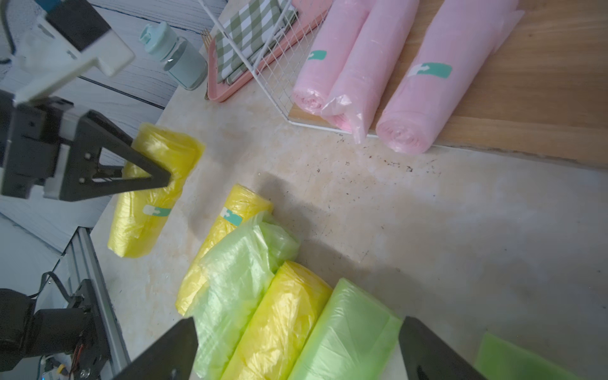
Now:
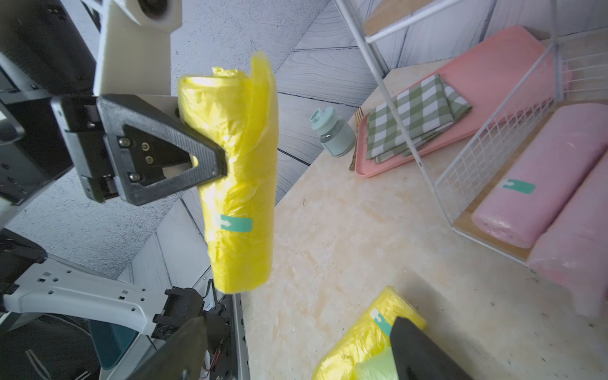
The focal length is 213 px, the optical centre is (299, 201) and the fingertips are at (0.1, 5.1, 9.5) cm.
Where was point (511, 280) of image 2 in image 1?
[329, 147]
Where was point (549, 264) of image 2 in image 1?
[334, 108]
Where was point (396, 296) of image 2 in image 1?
[245, 190]
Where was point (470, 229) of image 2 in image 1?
[299, 115]
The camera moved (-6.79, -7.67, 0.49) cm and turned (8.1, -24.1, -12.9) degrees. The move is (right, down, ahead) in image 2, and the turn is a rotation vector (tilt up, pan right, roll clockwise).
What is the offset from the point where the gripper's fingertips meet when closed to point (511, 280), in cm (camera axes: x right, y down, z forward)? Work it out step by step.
In image 1: (329, 147)
Lens distortion: small, but non-square pixels can throw off triangulation
Estimated depth ≈ 20.8 cm
Right of the camera ≈ 20.8 cm
Down from the camera ≈ 7.1 cm
From the fingertips = (right, down, depth) - fingertips = (20.8, 7.1, 20.8) - (0.1, 5.1, 9.5) = (20.7, 2.0, 11.3) cm
Would closing now pinch that exact spot? no
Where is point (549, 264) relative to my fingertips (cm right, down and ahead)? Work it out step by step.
In image 1: (334, 108)
Lens distortion: small, but non-square pixels can throw off triangulation
Estimated depth ≈ 15.7 cm
Right of the camera ≈ 18.5 cm
Down from the camera ≈ 4.3 cm
From the fingertips = (right, down, depth) - fingertips = (18.5, 4.3, 15.7) - (0.1, 5.1, 9.5) = (18.4, -0.8, 6.2) cm
Would closing now pinch that exact spot? no
